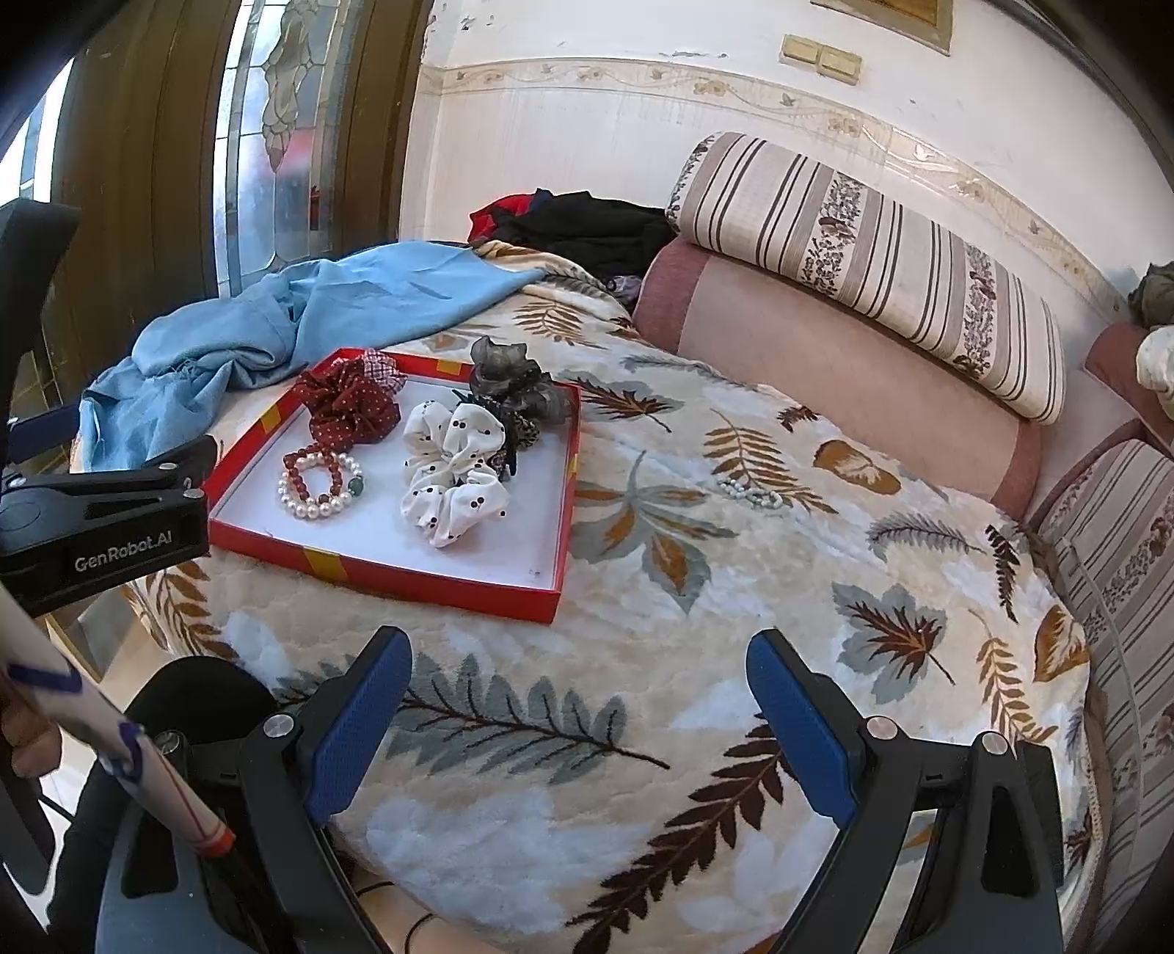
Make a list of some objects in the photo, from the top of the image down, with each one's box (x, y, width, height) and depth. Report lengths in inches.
- black clothing: [491, 192, 184, 89], 30.6 in
- red clothing: [467, 194, 66, 49], 36.5 in
- red shallow box: [203, 352, 377, 271], 11.2 in
- dark red scrunchie: [293, 355, 110, 97], 12.4 in
- white scrunchie: [401, 401, 108, 147], 10.7 in
- beaded bracelet: [277, 443, 88, 77], 10.9 in

